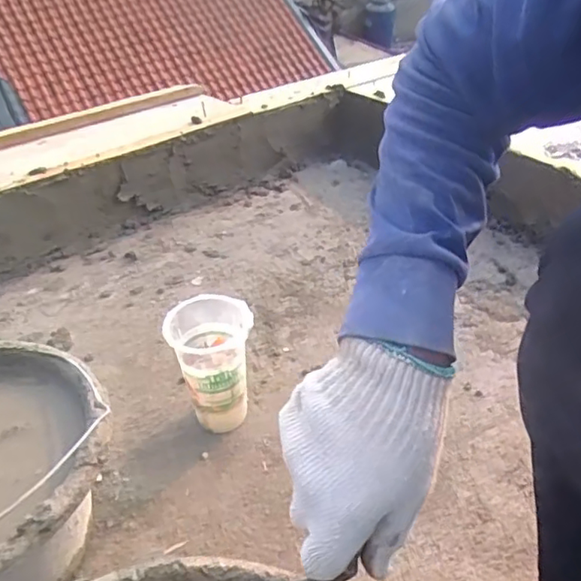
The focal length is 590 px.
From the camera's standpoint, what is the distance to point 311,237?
3.330 feet

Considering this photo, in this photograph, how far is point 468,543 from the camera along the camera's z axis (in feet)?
1.929

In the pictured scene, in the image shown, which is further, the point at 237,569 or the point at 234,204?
the point at 234,204

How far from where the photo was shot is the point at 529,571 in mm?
564

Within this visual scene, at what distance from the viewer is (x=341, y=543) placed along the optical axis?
0.352 metres

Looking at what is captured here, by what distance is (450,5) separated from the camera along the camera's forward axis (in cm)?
38.6

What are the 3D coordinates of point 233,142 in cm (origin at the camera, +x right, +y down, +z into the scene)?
(-10.5, -27.0, 107.3)

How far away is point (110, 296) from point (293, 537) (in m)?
0.463

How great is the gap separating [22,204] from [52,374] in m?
0.413

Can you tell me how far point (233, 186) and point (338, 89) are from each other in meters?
0.300

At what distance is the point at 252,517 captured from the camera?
618mm

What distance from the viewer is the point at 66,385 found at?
0.561 metres

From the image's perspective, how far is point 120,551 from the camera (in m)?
0.590

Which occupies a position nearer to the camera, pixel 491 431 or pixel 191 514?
pixel 191 514

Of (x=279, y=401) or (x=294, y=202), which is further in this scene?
(x=294, y=202)

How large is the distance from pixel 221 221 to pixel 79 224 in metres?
0.241

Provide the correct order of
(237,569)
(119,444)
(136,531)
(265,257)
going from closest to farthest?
(237,569)
(136,531)
(119,444)
(265,257)

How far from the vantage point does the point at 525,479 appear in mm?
638

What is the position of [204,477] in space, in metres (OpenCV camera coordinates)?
(-0.096, 0.208, 0.655)

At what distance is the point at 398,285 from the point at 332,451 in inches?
4.28

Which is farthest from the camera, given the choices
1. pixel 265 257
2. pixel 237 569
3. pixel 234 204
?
pixel 234 204

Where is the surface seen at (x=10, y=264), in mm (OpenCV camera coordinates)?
(-436, -40, 915)

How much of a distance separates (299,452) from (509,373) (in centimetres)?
47.8
